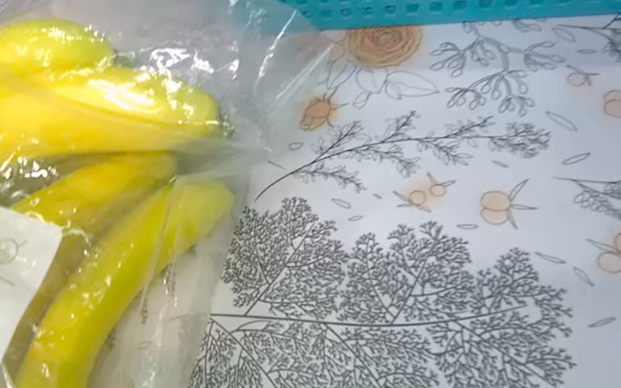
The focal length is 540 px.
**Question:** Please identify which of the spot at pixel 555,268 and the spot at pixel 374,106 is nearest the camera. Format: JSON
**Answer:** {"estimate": "spot at pixel 555,268"}

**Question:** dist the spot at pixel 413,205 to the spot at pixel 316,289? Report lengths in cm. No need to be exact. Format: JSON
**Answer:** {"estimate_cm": 6}

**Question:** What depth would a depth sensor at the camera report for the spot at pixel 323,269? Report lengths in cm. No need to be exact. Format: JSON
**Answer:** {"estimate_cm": 26}

